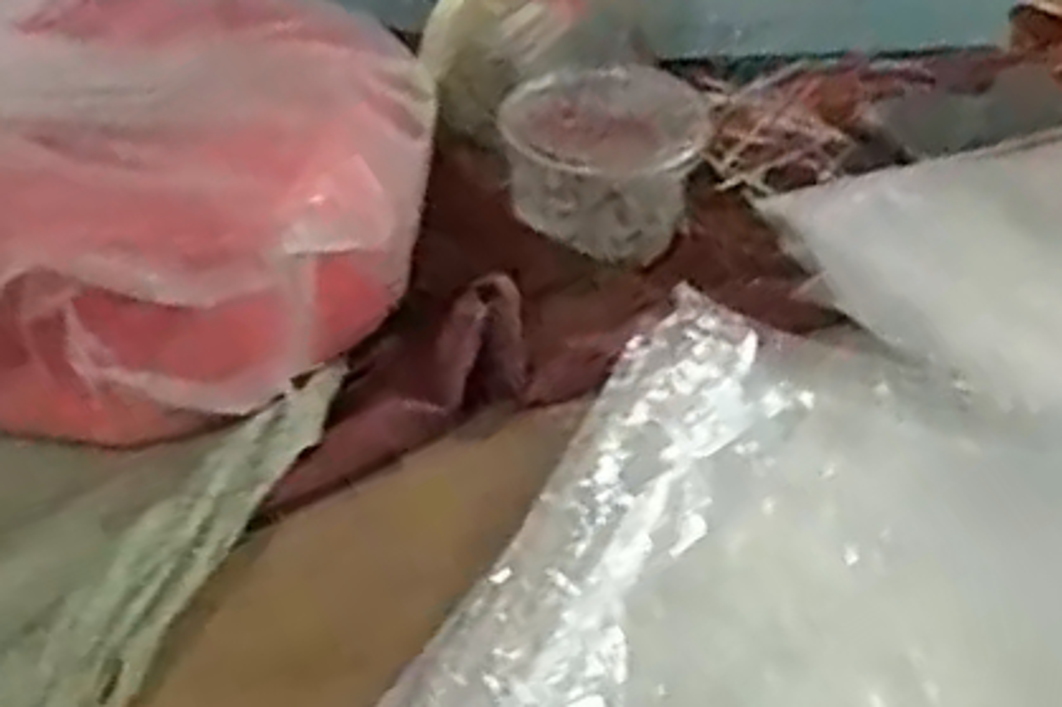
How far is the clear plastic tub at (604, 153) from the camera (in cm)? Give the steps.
Opposite edges: (496, 128), (713, 128)
Real size ≈ 12.7 cm
Size in the image = 713 − 496 = 217 px
Focal length ≈ 1440 px
Depth = focal length × real size / size in the image = 1440 × 12.7 / 217 = 84.3 cm
